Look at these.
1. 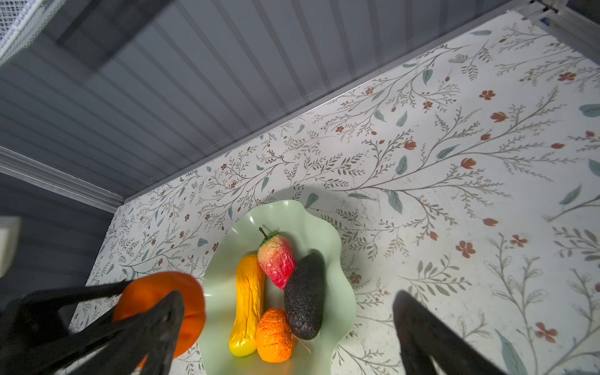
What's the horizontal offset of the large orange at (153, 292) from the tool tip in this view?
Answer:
left: 11.5 cm
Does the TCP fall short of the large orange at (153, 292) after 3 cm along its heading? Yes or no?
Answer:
yes
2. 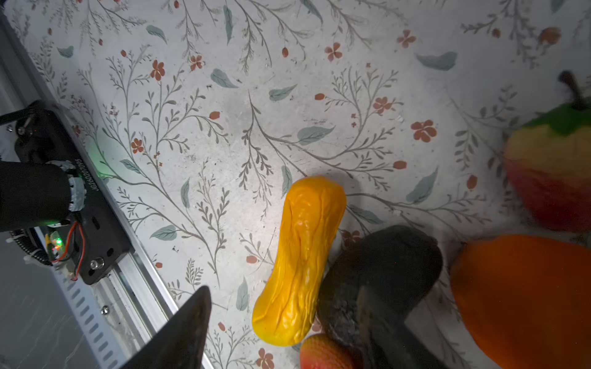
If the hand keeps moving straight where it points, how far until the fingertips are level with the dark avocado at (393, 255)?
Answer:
3.1 cm
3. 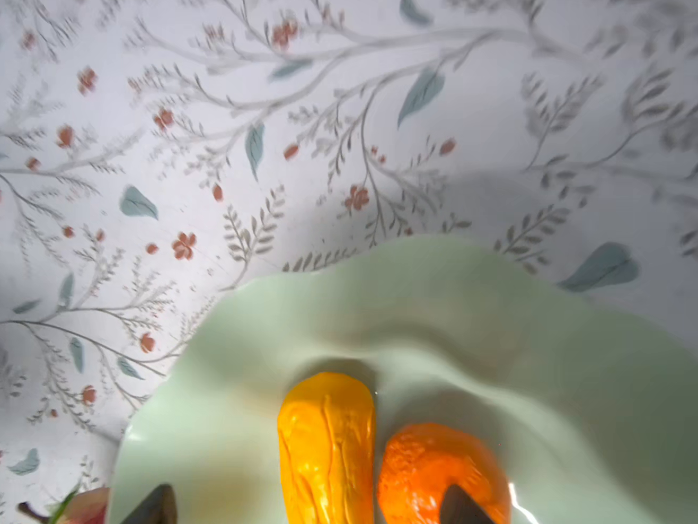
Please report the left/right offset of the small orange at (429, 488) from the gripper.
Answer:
right: 4.6 cm
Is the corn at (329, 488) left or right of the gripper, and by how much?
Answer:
right: 0.9 cm
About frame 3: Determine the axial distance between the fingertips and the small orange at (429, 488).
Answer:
2.7 cm
